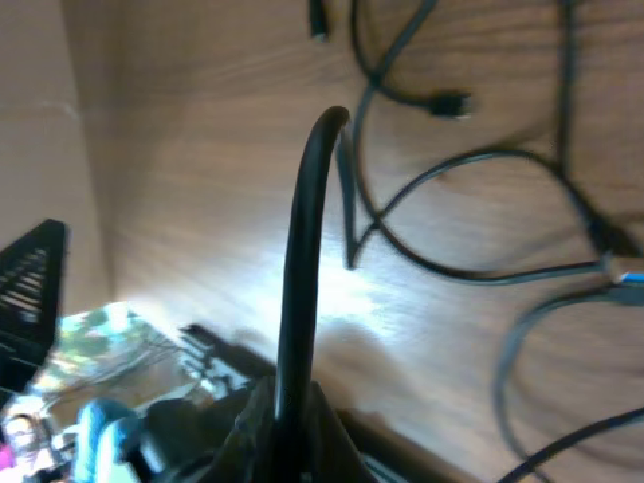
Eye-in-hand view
the spot at pixel x=502, y=48 camera depth (mm) = 256
the spot at pixel x=256, y=455 camera depth (mm) = 61
the spot at pixel x=474, y=105 camera depth (mm) = 275
the spot at pixel x=105, y=52 camera depth (mm) = 648
the spot at pixel x=439, y=271 camera depth (mm) = 319
the spot at pixel x=314, y=432 camera depth (mm) = 68
